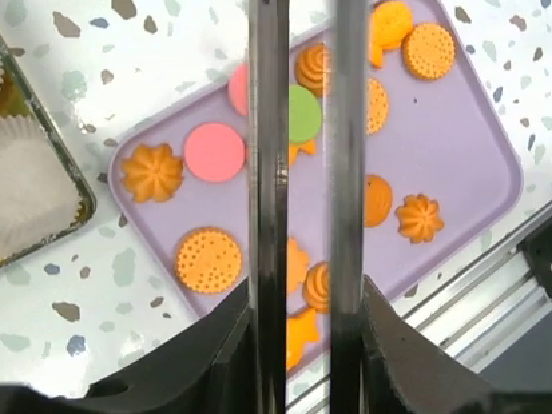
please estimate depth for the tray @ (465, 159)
around 17.6 in

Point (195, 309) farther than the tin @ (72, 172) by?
around 2.4 in

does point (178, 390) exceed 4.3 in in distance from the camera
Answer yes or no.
no

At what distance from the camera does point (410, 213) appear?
around 16.9 in

